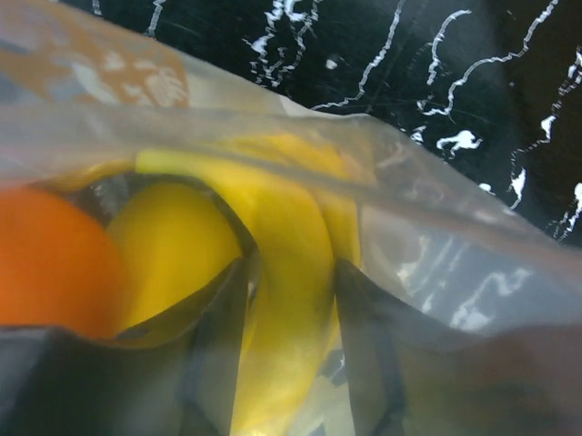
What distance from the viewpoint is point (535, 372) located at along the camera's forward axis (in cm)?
3.3

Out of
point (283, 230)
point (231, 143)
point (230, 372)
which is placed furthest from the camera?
point (231, 143)

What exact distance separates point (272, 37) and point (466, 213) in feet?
0.473

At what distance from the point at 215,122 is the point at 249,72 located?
0.101 ft

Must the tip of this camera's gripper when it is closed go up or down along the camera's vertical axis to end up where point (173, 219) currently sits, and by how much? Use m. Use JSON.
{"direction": "up", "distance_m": 0.020}

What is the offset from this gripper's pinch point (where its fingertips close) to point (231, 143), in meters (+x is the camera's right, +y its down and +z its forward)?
(-0.029, -0.058, 0.025)

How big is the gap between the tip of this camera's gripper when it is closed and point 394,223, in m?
0.081

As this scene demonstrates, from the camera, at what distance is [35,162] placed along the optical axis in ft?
0.594

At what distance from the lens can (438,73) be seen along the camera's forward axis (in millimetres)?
184

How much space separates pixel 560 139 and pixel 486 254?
0.075 metres

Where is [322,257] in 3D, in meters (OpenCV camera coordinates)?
(0.011, 0.014, 0.139)

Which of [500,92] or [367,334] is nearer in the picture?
[367,334]

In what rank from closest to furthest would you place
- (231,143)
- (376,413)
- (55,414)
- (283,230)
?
(55,414)
(376,413)
(283,230)
(231,143)

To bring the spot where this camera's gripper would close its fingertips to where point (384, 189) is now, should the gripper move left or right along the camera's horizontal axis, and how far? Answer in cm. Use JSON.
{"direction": "right", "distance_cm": 5.2}

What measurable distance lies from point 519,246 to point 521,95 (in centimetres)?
8.7

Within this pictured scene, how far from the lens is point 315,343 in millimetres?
138

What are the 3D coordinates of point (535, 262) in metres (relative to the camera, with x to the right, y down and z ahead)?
(0.146, 0.025, 0.213)

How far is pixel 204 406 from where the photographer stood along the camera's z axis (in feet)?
0.267

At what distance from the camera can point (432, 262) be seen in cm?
21.1

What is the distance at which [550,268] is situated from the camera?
0.213 m

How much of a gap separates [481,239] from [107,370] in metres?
0.215

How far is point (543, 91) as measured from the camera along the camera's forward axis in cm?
18.9

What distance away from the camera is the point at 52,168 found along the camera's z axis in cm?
17.9

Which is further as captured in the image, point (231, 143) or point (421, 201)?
point (421, 201)

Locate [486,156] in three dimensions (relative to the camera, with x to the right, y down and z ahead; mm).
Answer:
(106, -36, 195)

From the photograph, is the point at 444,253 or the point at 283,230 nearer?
the point at 283,230
